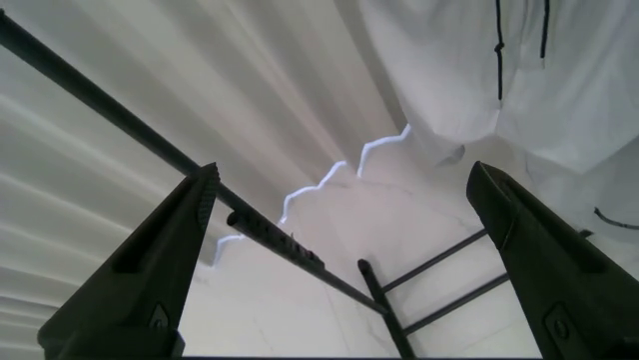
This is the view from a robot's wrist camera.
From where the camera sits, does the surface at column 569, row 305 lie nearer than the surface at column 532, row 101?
Yes
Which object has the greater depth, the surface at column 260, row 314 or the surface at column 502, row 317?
The surface at column 260, row 314
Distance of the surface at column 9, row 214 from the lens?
0.947 m
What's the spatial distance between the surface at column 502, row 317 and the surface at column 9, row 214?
1.464 m
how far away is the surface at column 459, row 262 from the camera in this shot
1.008 m
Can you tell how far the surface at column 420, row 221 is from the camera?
1.142 m
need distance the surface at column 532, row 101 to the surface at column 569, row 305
0.445 m
